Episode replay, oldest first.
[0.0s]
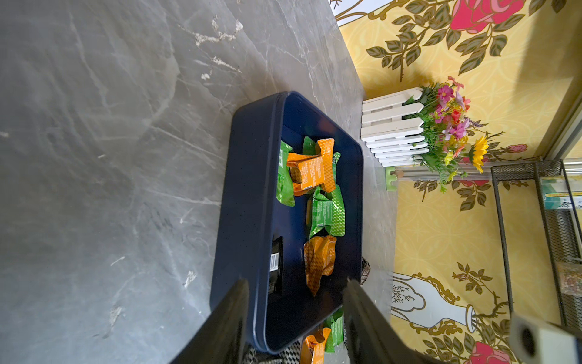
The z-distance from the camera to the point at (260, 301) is 136 millimeters.
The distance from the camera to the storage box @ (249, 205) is 156 millimeters.
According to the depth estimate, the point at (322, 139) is 270 millimeters from the camera.
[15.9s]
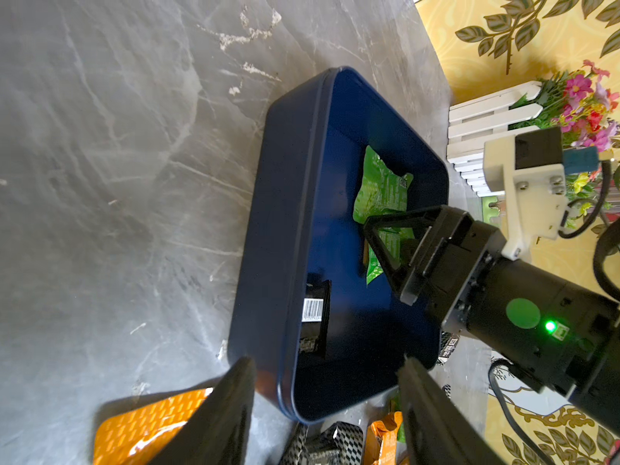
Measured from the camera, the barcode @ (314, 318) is 193 millimeters away.
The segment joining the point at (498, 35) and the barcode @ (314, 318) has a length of 474 millimeters.
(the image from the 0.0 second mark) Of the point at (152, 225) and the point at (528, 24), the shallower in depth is the point at (152, 225).
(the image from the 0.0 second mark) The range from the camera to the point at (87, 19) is 113 millimeters.
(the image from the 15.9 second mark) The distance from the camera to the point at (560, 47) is 361 millimeters.
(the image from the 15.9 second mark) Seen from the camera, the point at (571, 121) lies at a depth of 316 millimeters.
